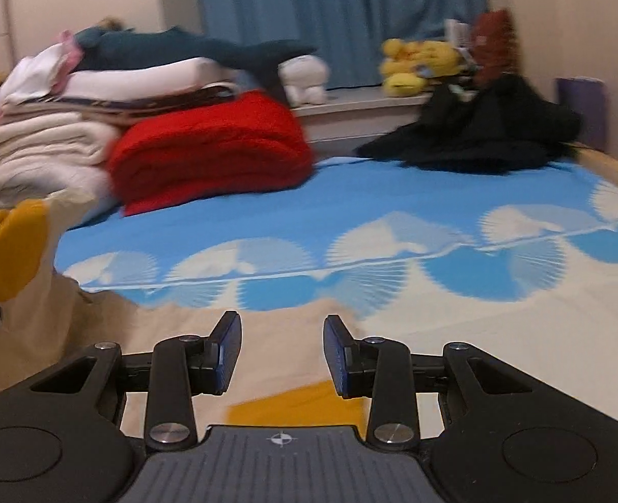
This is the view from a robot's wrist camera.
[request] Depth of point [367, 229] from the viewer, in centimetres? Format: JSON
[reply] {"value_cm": 75.6}
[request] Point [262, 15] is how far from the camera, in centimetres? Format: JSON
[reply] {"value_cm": 183.6}
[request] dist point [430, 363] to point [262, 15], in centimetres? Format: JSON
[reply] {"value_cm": 222.7}
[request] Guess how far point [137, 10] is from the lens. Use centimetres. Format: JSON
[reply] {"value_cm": 122.5}
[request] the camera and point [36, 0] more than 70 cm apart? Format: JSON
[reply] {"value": true}
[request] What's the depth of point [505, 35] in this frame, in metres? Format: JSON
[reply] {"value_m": 1.230}
